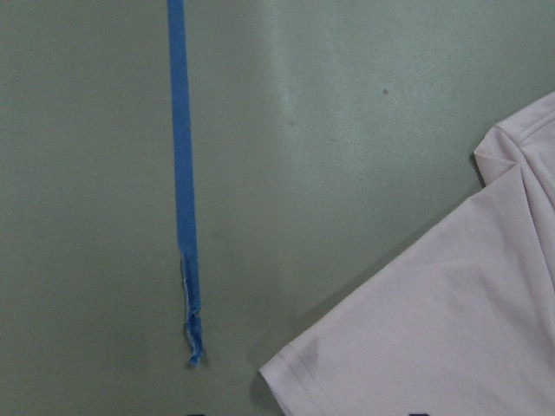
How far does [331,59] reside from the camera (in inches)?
9.66

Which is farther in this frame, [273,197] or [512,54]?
[512,54]

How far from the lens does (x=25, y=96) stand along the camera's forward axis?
0.227 m

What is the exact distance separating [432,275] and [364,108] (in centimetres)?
10.3

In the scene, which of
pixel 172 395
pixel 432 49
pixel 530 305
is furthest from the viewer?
pixel 432 49

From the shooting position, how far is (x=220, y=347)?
204 millimetres

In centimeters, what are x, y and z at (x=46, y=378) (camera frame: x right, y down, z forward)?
(-11.2, 8.2, 19.5)

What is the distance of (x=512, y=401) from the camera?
0.677ft

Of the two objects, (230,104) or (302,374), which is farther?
(230,104)

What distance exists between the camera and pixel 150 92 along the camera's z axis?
0.233 metres

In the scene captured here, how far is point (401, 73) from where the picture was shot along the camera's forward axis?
24.7 centimetres

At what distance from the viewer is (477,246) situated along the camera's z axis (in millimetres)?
225

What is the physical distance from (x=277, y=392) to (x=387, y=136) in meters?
0.152

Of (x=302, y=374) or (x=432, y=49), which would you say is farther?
(x=432, y=49)

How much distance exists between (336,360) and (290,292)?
0.041 meters

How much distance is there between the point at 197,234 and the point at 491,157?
0.576ft

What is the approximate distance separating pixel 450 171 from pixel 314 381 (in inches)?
5.51

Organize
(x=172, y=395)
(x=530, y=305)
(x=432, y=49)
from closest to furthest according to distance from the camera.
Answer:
(x=172, y=395) → (x=530, y=305) → (x=432, y=49)

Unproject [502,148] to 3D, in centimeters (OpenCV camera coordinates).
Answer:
(13.3, -3.7, 23.9)

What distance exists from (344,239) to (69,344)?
150 millimetres

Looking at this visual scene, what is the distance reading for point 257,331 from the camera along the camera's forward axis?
8.14 inches

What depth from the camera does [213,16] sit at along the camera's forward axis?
0.246 m

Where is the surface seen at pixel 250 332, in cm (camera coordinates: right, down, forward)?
(-1.4, 6.2, 20.6)
